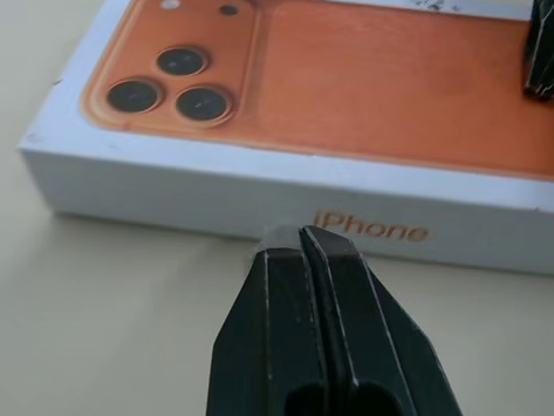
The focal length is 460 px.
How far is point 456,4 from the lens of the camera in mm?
144

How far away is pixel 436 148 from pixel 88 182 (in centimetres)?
8.4

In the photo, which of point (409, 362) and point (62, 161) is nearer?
point (409, 362)

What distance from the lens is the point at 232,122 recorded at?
113 millimetres

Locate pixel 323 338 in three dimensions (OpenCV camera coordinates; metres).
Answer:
(0.006, 0.018, 0.063)

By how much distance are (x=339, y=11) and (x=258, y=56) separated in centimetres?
3.2

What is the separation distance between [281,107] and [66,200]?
0.060m

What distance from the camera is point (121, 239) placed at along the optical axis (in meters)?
0.117

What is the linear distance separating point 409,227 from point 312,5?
7.4 cm

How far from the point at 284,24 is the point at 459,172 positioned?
6.5cm

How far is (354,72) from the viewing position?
0.124 metres

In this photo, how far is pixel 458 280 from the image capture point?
0.119 meters

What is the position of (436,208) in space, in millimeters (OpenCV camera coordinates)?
(36, 0, 105)

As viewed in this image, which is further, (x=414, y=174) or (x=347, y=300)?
(x=414, y=174)

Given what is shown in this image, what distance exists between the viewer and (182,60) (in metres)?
0.125

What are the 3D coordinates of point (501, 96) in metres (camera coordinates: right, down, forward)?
(0.058, -0.029, 0.123)

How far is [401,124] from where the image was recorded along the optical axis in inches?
4.52

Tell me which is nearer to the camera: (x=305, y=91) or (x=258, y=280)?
(x=258, y=280)

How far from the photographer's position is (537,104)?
0.122 meters

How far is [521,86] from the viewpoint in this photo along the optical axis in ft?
0.410
